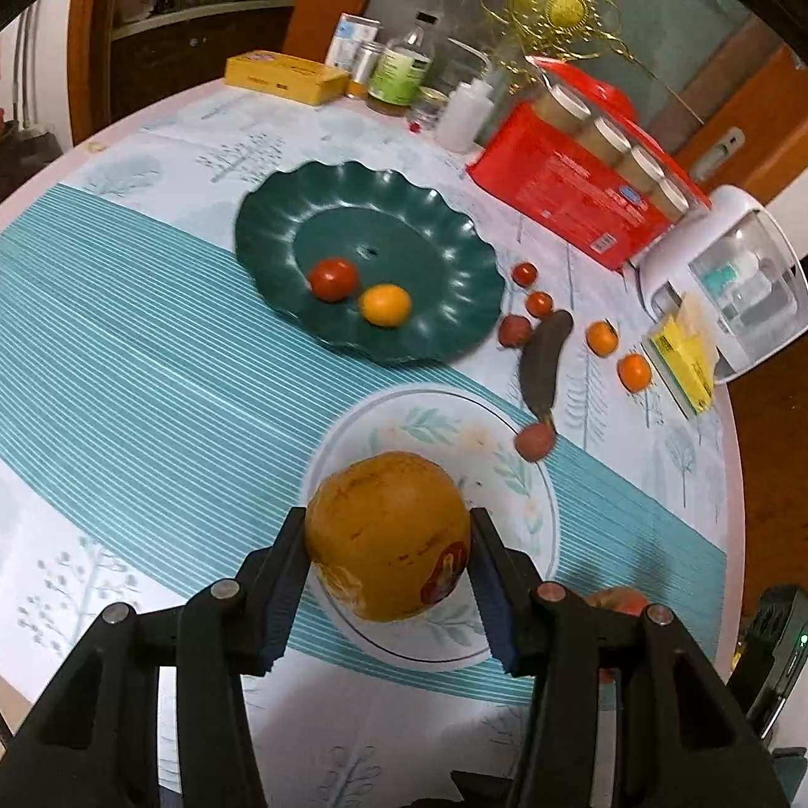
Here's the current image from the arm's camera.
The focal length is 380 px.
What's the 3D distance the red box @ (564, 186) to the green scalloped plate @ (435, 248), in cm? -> Somewhere around 23.5 cm.
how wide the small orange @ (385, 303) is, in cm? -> Roughly 3.9 cm.
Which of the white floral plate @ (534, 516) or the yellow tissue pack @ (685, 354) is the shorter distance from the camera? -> That would be the white floral plate.
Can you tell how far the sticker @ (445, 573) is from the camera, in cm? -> Estimated at 9.3 cm.
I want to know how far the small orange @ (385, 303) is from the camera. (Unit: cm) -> Close to 26.1 cm.
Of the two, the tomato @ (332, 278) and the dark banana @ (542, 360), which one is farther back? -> It's the dark banana.
